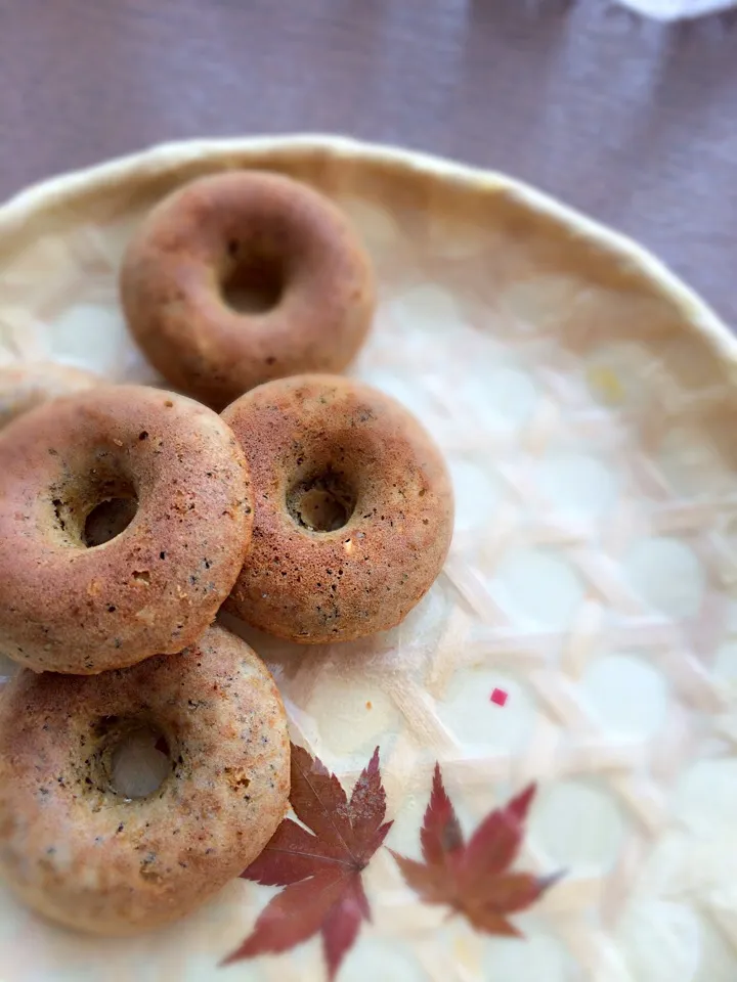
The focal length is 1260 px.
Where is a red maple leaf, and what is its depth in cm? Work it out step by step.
Position in the image: (475, 862)
Edge pixels: (426, 811), (520, 934)
Size in the image = √((520 - 426)² + (934 - 811)²) = 155 px
Physical size ≈ 4.0 cm
Distance from the camera = focal length × physical size / size in the image = 1260 × 4.0 / 155 = 32.5 cm
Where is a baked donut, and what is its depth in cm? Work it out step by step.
Position in the image: (337, 508)
Edge pixels: (331, 375), (343, 639)
Size in the image = √((343 - 331)² + (639 - 375)²) = 264 px
Physical size ≈ 7.0 cm
Distance from the camera = focal length × physical size / size in the image = 1260 × 7.0 / 264 = 33.4 cm
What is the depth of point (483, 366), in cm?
39.3
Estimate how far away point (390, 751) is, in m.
0.335
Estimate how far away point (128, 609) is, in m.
0.299
